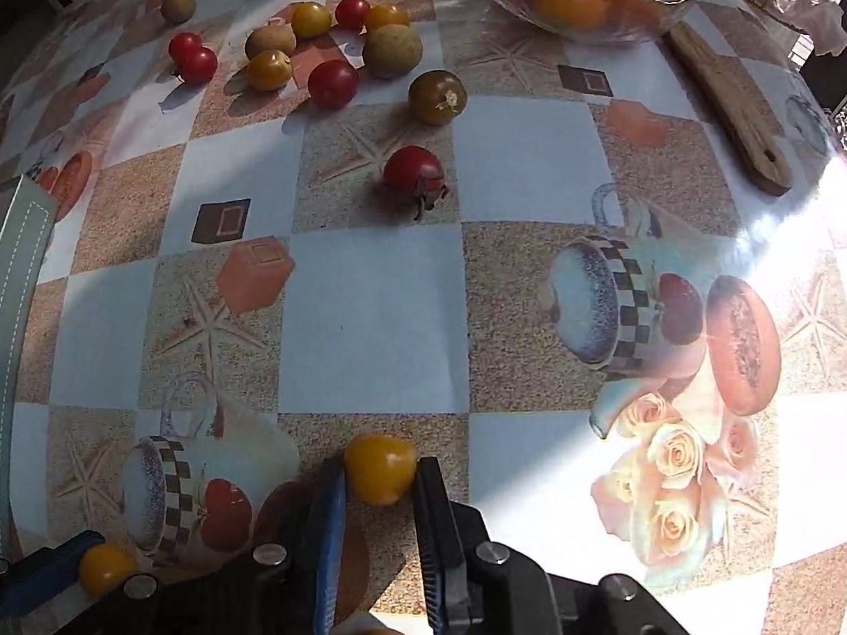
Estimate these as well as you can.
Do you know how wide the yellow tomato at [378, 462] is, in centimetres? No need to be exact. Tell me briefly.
The yellow tomato at [378, 462] is approximately 2 centimetres in width.
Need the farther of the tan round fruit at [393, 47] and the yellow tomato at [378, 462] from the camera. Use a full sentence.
Out of the tan round fruit at [393, 47] and the yellow tomato at [378, 462], the one further from the camera is the tan round fruit.
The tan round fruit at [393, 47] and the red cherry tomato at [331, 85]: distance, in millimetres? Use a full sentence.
The direct distance between the tan round fruit at [393, 47] and the red cherry tomato at [331, 85] works out to 32 millimetres.
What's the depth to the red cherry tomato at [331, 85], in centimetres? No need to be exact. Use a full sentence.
The depth of the red cherry tomato at [331, 85] is 15 centimetres.
